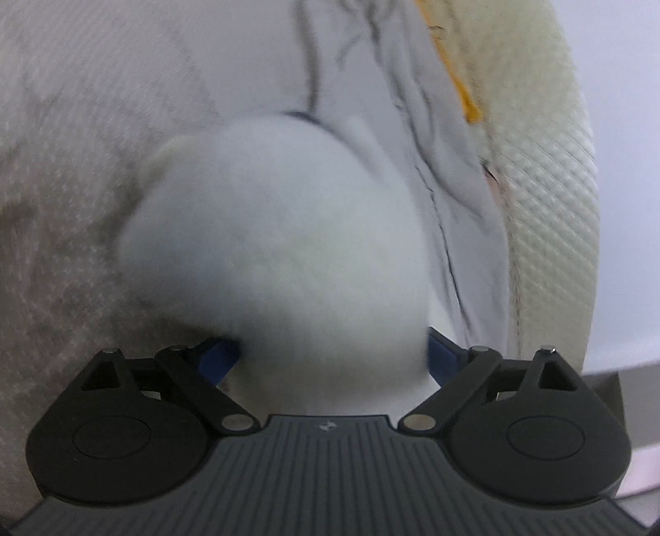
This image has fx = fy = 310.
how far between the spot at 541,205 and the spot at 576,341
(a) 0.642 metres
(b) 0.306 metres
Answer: (a) 0.642 metres
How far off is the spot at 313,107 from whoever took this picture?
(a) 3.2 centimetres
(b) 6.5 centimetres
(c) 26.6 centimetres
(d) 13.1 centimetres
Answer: (c) 26.6 centimetres
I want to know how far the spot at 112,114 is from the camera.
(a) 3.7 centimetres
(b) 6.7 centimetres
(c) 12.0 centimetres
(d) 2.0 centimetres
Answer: (c) 12.0 centimetres
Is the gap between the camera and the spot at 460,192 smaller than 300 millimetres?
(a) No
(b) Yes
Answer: (a) No
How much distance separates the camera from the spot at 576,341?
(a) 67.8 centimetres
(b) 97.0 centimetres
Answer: (b) 97.0 centimetres
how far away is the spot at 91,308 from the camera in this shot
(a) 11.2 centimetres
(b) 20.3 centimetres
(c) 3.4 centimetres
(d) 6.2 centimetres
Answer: (a) 11.2 centimetres
